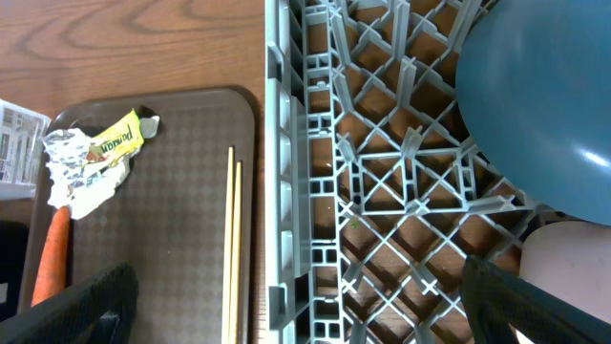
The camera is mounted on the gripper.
1. Determine whether the chopstick at [234, 170] is positioned to the right of the gripper in the frame.
no
2. how much do i slide the jaws over and up or down so they're lined up on the carrot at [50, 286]
left by 296 mm; down by 200 mm
3. How far must you still advance to be level with the chopstick at [234, 170]?
245 mm
